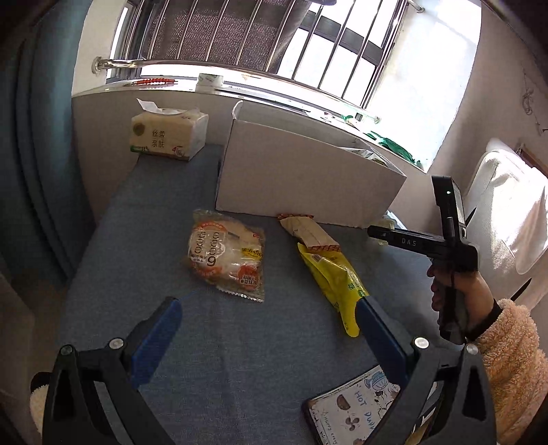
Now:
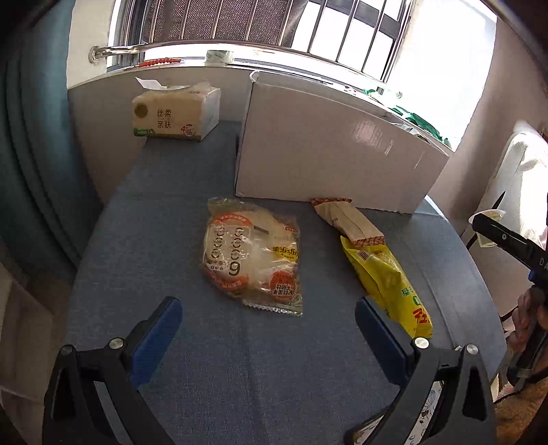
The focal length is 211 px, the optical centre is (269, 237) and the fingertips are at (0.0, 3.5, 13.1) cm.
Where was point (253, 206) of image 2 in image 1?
[229, 218]
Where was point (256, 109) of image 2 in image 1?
[235, 141]
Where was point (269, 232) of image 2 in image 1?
[239, 237]
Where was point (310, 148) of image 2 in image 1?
[278, 173]
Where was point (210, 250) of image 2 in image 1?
[193, 247]
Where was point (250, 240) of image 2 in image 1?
[225, 242]
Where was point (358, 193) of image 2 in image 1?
[321, 210]
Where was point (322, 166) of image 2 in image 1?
[290, 188]
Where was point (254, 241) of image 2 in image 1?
[227, 242]
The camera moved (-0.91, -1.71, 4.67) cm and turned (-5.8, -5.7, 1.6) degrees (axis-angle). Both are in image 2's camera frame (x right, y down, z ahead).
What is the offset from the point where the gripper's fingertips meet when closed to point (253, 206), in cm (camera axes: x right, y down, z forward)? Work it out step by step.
Match in image 1: (229, 218)
Lens distortion: too large to triangulate
Depth by eye ≈ 18.5 cm
Right of the camera = (x - centre x) * depth / focal length = (253 - 269) * 18.5 / 211 = -1.4 cm
Down from the camera = (y - centre y) * depth / focal length = (206 - 237) * 18.5 / 211 = -2.7 cm
Offset = (right, down, depth) - fingertips = (-1.4, -2.7, 18.5) - (0.0, 3.5, 13.1) = (-1.4, -6.2, 5.4) cm
Between the fingers? no
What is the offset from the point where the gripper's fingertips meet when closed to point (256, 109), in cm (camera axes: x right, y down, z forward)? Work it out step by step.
Match in image 1: (235, 141)
Lens distortion: too large to triangulate
Depth by eye ≈ 15.0 cm
Right of the camera ≈ -1.1 cm
Down from the camera ≈ -10.5 cm
Offset = (right, down, depth) - fingertips = (-1.1, -10.5, 15.0) - (0.0, 3.5, 13.1) = (-1.1, -14.0, 1.9) cm
Between the fingers? no
